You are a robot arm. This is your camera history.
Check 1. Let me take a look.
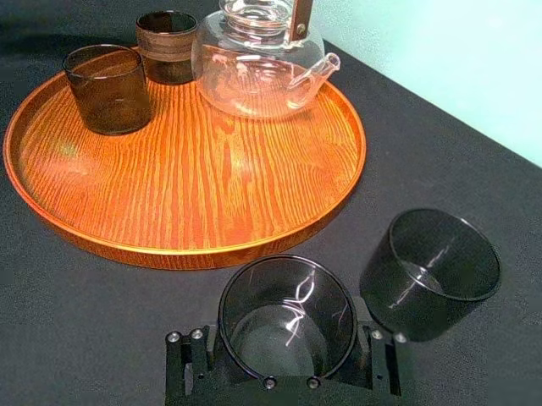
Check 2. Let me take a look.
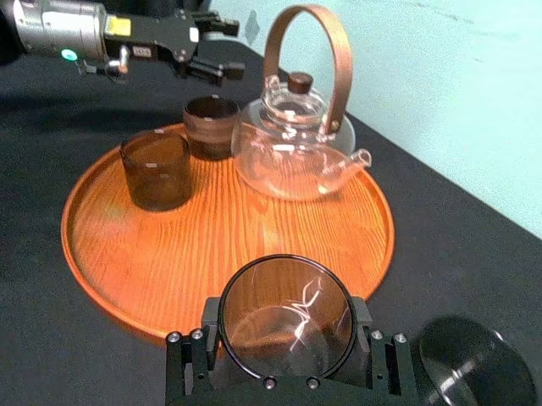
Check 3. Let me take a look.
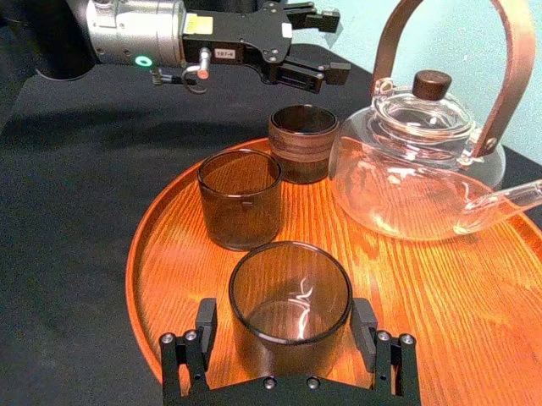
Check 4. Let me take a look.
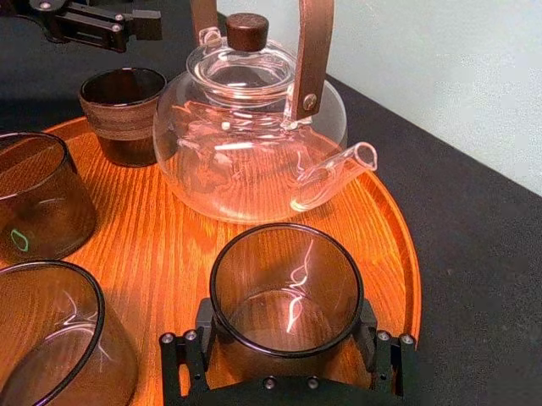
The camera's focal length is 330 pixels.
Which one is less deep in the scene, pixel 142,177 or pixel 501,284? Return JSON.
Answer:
{"answer": "pixel 501,284"}
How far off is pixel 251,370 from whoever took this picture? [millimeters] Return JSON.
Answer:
{"answer_mm": 152}
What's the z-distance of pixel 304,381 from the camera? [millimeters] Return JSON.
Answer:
{"answer_mm": 125}
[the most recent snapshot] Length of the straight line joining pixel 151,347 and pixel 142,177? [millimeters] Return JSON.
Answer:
{"answer_mm": 147}
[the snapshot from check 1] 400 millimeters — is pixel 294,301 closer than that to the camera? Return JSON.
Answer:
{"answer": true}
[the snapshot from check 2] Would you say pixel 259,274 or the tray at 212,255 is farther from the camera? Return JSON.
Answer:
{"answer": "tray at 212,255"}
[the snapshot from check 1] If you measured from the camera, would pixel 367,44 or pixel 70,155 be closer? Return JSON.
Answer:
{"answer": "pixel 70,155"}
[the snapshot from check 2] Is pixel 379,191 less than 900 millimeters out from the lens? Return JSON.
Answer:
{"answer": true}
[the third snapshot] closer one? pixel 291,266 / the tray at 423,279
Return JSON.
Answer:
{"answer": "pixel 291,266"}
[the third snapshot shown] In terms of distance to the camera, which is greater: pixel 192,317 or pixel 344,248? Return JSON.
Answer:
{"answer": "pixel 344,248"}
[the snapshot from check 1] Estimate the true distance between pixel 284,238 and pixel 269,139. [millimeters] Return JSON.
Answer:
{"answer_mm": 132}
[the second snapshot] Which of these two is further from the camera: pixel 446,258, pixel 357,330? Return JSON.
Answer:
{"answer": "pixel 446,258"}
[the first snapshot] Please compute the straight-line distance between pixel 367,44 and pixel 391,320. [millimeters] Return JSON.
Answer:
{"answer_mm": 419}
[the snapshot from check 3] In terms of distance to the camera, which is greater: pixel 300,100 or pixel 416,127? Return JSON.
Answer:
{"answer": "pixel 300,100"}
